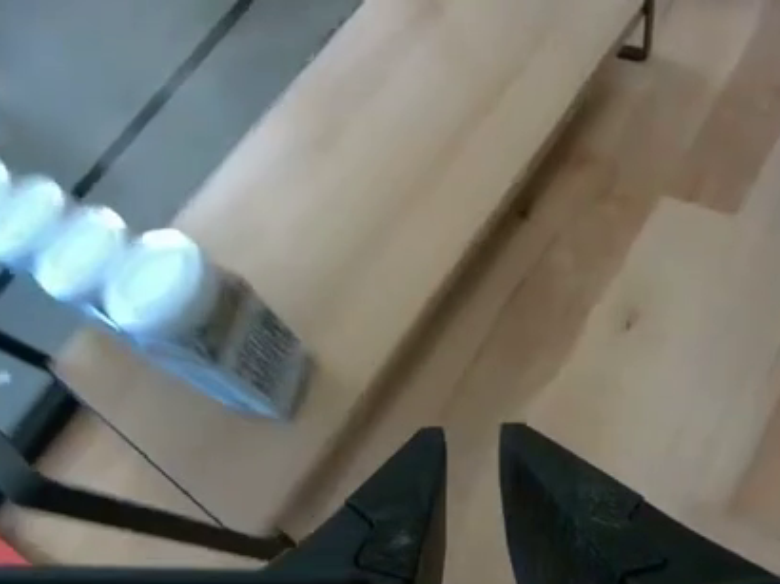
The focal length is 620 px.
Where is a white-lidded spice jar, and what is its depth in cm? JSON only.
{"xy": [187, 311], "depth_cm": 23.5}
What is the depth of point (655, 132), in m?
0.390
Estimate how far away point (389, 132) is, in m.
0.392
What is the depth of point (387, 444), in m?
0.349
